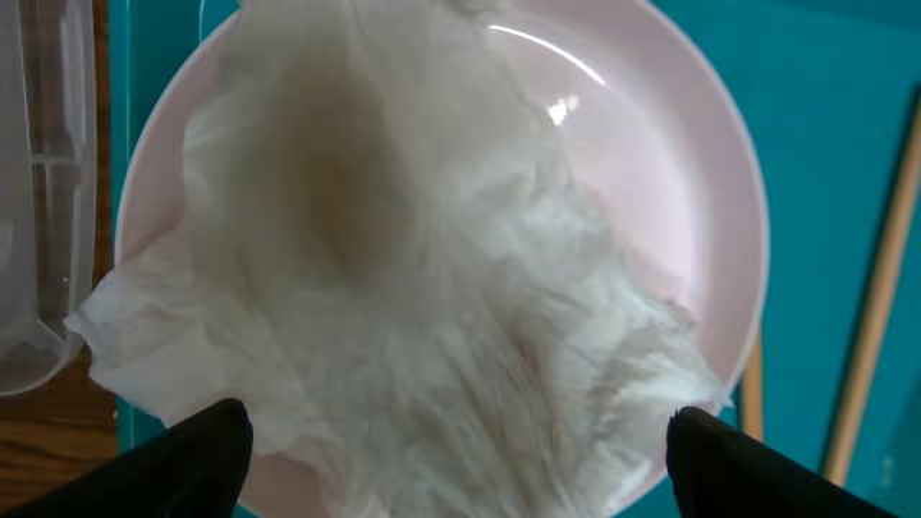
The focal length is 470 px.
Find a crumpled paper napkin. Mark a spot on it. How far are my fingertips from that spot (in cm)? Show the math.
Where the fingertips would meet: at (457, 426), depth ≈ 9.5 cm
Crumpled paper napkin: at (405, 317), depth ≈ 14.2 cm
Ahead = object depth − fingertip depth = 14.2 − 9.5 = 4.7 cm
Right of the fingertips ≈ -1.6 cm
Down from the fingertips ≈ -1.7 cm
Distance = √(ahead² + right² + down²) = √(4.7² + (-1.6)² + (-1.7)²) = 5.2 cm
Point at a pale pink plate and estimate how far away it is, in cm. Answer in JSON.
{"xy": [677, 173], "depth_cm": 15.2}
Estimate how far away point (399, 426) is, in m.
0.143
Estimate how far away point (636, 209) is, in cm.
15.5
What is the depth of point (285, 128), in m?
0.131
